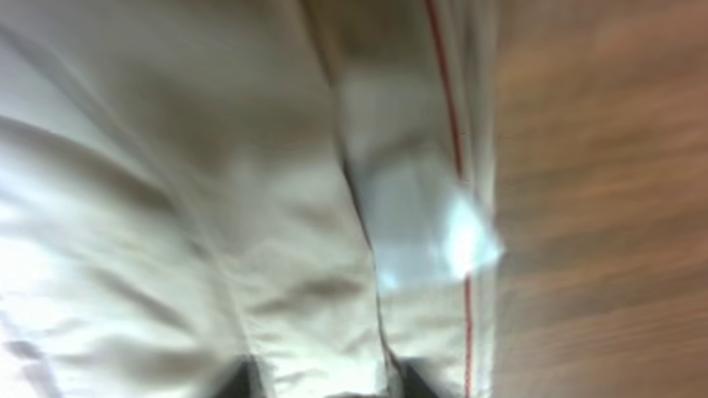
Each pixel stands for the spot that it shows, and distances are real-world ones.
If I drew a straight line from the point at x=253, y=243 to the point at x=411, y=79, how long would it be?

~6.5 centimeters

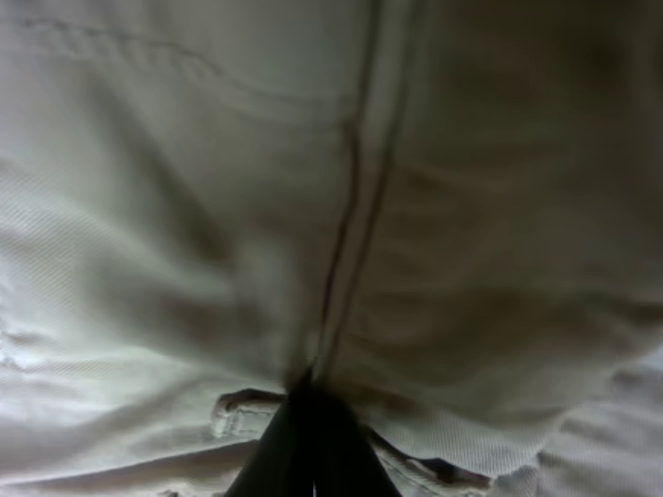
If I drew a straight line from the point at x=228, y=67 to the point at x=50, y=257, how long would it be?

~5.2 centimeters

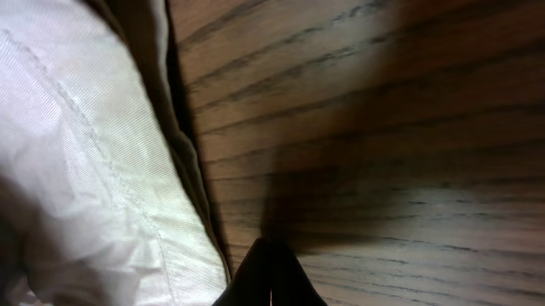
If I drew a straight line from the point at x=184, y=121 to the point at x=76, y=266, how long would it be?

~15.0 centimeters

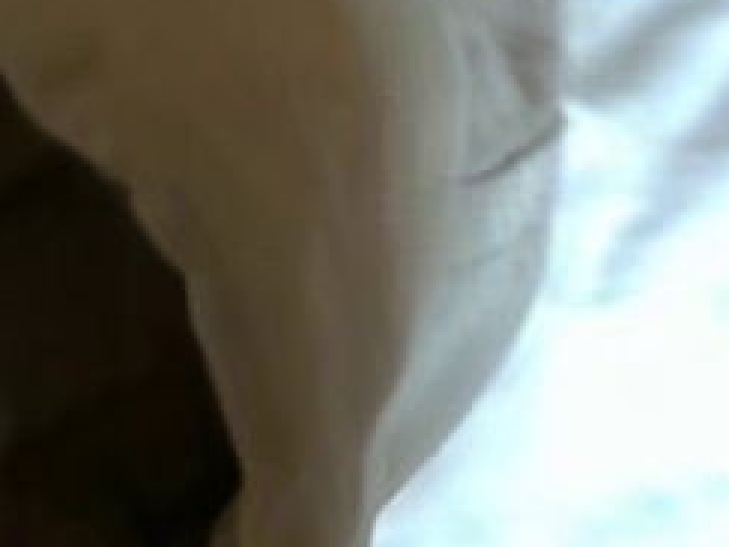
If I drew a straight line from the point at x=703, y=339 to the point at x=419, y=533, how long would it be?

~9.9 centimeters

